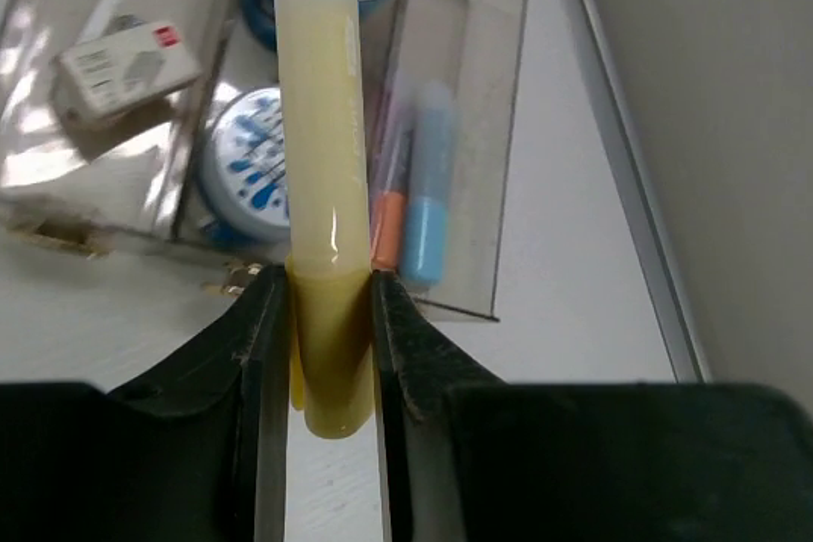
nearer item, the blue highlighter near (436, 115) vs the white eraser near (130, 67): white eraser
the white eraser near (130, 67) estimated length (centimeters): 5.5
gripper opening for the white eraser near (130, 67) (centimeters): 3.1
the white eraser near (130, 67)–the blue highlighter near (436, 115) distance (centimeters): 18.6
